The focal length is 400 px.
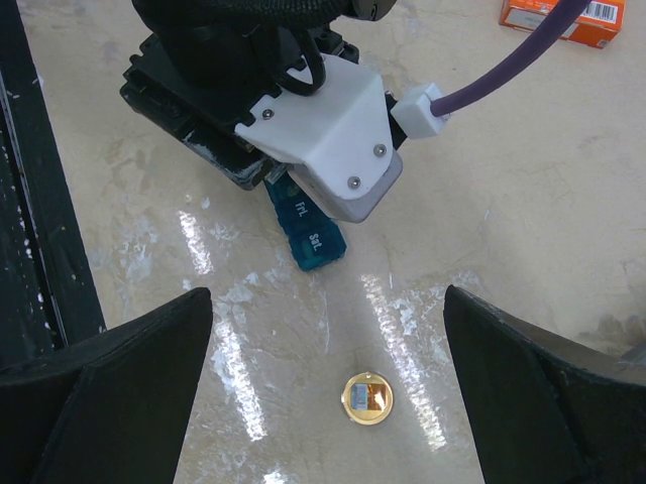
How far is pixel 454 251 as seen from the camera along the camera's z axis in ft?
1.07

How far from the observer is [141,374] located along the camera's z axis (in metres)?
0.09

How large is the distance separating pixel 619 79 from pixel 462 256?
226 millimetres

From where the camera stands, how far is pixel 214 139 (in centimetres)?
21.5

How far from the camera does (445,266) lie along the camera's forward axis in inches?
12.69

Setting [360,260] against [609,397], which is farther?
[360,260]

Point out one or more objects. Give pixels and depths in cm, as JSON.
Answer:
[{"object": "small gold cap", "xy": [365, 398], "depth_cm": 28.8}]

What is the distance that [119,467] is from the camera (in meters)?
0.08

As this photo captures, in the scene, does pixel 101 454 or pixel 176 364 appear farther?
pixel 176 364

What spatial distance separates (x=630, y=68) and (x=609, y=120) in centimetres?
5.9

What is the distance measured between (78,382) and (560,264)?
342 millimetres

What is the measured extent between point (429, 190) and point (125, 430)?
295 millimetres

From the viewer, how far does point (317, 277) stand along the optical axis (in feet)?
1.06

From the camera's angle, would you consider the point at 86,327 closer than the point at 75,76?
Yes

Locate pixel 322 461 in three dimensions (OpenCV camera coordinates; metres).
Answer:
(-0.006, 0.158, 0.292)

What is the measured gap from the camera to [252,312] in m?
0.32

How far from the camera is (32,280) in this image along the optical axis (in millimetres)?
320

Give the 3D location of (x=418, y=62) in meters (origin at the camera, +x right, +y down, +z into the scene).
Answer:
(0.080, -0.172, 0.363)
